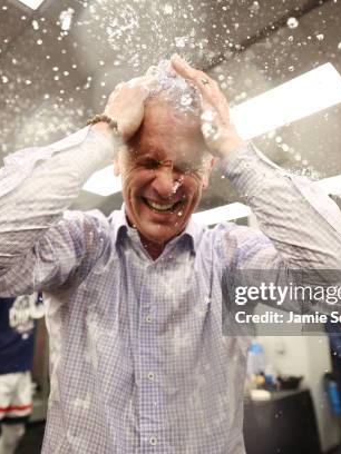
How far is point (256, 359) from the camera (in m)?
2.177
